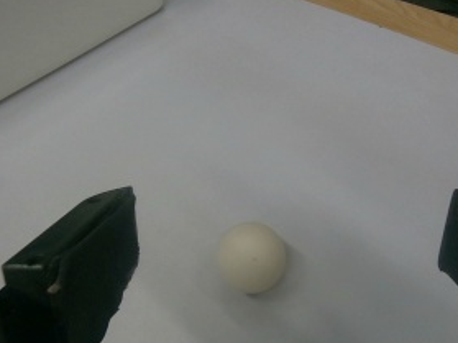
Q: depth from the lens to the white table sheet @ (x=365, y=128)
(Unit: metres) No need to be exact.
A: It's roughly 0.29 m from the lens.
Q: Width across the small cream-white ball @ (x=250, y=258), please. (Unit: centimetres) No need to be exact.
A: I'd say 4 cm.
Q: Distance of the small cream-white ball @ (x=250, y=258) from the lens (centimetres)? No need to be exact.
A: 19 cm or so.
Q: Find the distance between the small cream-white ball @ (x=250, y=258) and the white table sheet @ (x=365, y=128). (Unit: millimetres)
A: I get 160 mm.
